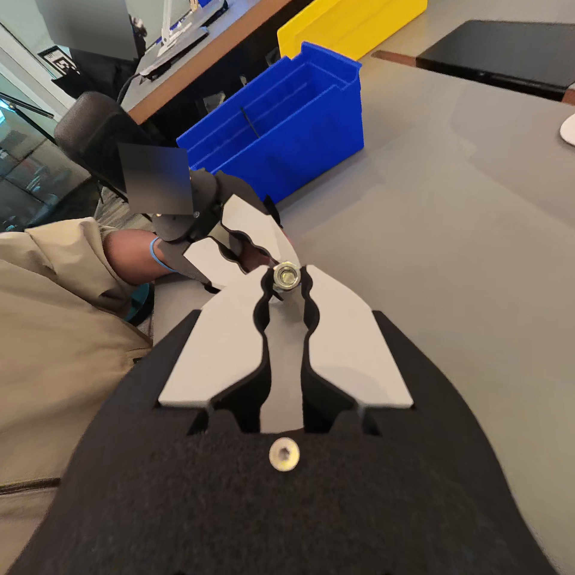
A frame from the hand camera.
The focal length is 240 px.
Give me the range from the camera to point (271, 141). Answer in a sentence.
=> The z-distance from the camera to point (271, 141) is 310 millimetres.
Give me the range from the camera to point (332, 135). Answer in a sentence.
=> The z-distance from the camera to point (332, 135) is 331 millimetres.
Give me the range from the camera to point (513, 392). Answer in a sentence.
=> The z-distance from the camera to point (513, 392) is 169 millimetres.
Give me the range from the camera to point (21, 244). Answer in a sentence.
=> The z-distance from the camera to point (21, 244) is 351 millimetres.
